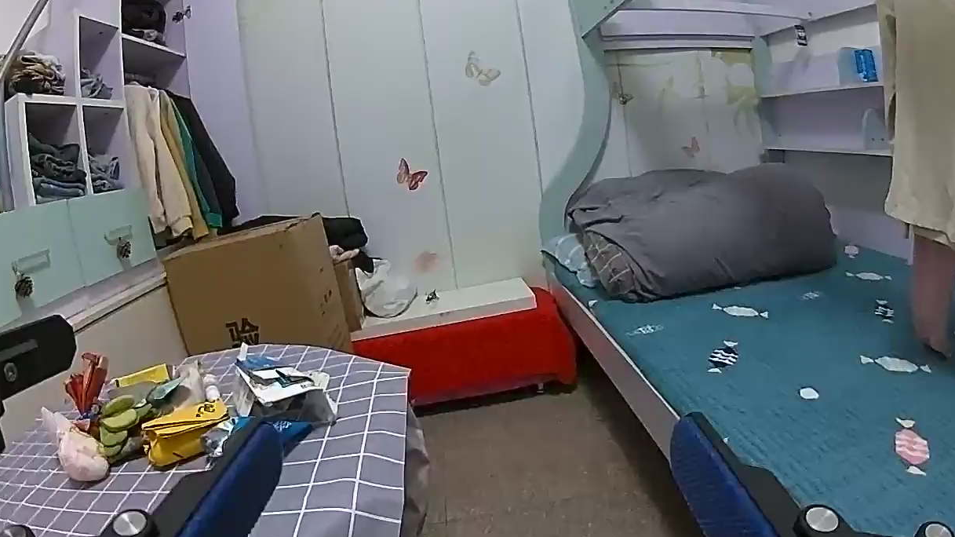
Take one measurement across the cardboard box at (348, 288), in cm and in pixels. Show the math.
True size ≈ 24.6 cm
Opposite edges: (343, 263), (358, 329)
Size in the image = √((358 − 343)² + (329 − 263)²) = 68 px
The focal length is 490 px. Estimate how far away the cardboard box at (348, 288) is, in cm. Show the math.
Distance from the camera = focal length × true size / size in the image = 490 × 24.6 / 68 = 177.3 cm
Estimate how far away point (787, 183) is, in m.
1.362
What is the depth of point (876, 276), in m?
1.177
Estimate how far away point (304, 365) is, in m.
0.584
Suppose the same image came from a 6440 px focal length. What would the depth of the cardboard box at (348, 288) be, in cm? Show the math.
Distance from the camera = focal length × true size / size in the image = 6440 × 24.6 / 68 = 2329.8 cm
